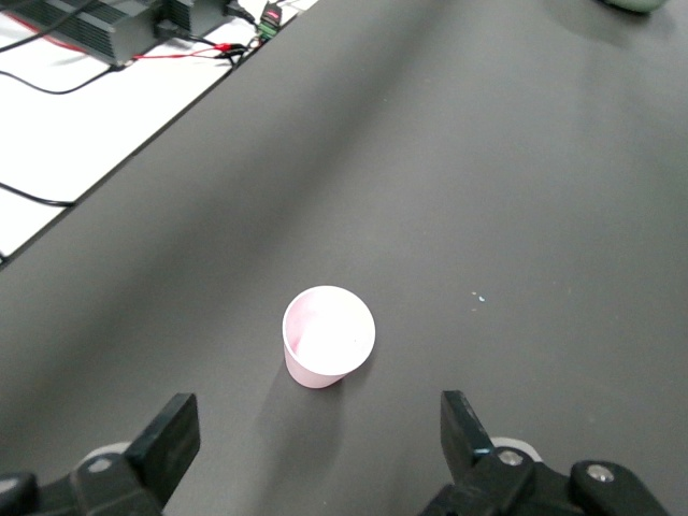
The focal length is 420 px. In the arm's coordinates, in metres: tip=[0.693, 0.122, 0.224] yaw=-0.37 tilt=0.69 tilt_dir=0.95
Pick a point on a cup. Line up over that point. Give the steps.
Cup: pixel (330, 349)
Spot straight below the gripper: (285, 479)
Error right in the picture ≈ 0.036 m
Error up in the picture ≈ 0.114 m
Picture right, in the arm's axes = (cos(yaw), sin(yaw)) = (cos(-0.37), sin(-0.37)) = (0.932, -0.362)
Picture up, in the arm's axes = (-sin(yaw), cos(yaw)) = (0.362, 0.932)
Move = error right × picture right + error up × picture up = 0.036 × (0.932, -0.362) + 0.114 × (0.362, 0.932) = (0.075, 0.093) m
Target = tip + move = (0.693, 0.122) + (0.075, 0.093) = (0.768, 0.215) m
Length of the move = √(0.075² + 0.093²) = 0.119 m
Lined up to begin with (within 0.02 m)? 0.119 ≥ 0.02, so no
